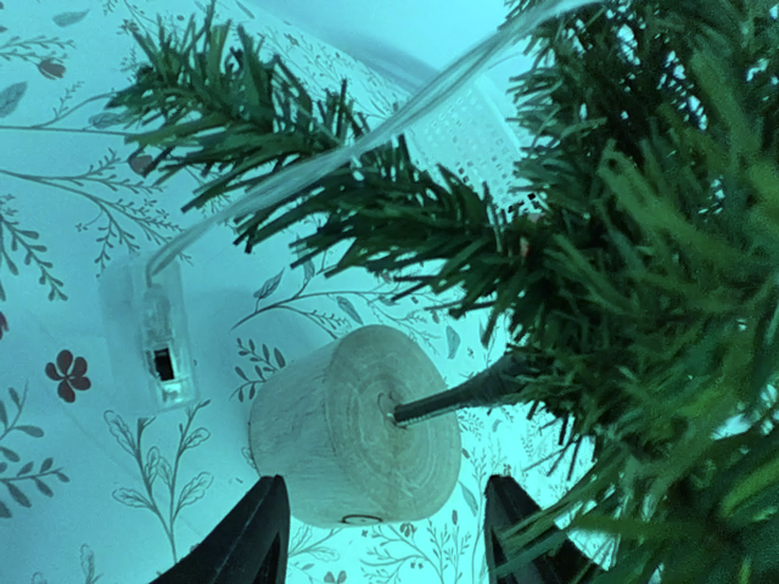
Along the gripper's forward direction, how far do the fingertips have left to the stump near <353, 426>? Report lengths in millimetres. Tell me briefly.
Around 40 millimetres forward.
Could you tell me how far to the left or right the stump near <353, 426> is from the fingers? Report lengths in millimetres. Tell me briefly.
For the stump near <353, 426>: 11 millimetres left.
